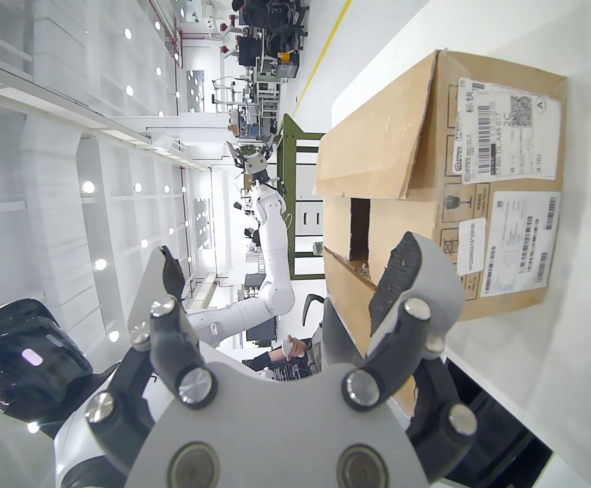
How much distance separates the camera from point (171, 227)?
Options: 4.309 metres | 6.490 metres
6.490 metres
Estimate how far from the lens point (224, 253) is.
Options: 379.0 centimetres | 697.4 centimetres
697.4 centimetres
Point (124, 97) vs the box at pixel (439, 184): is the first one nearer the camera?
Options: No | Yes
No
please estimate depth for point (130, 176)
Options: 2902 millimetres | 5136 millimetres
5136 millimetres
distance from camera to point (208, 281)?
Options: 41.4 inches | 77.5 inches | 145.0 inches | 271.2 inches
271.2 inches
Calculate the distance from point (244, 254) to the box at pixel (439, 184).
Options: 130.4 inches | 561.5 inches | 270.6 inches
270.6 inches
